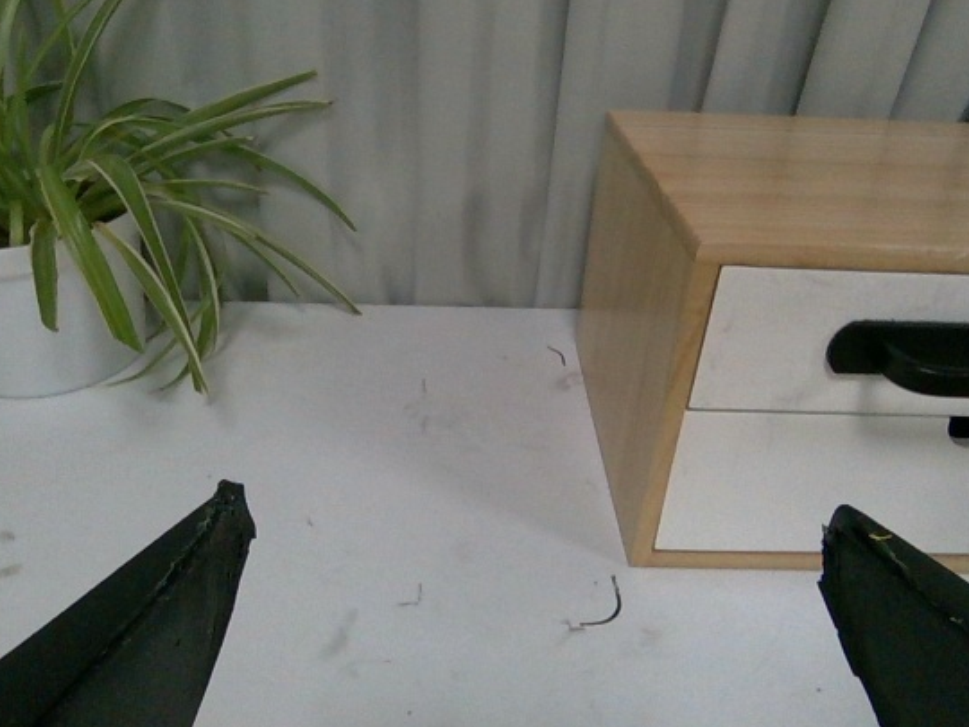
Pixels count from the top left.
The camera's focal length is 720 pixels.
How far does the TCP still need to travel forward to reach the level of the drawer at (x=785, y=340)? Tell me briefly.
Roughly 22.0 cm.
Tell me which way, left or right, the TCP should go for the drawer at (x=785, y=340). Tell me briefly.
Right, judging by the image.
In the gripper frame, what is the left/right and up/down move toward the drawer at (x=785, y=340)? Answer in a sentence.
You'd move 14.7 cm to the right and 9.8 cm down.
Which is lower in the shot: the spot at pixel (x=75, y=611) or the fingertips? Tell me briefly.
The spot at pixel (x=75, y=611) is lower in the shot.
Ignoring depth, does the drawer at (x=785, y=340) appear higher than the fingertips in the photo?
Yes.
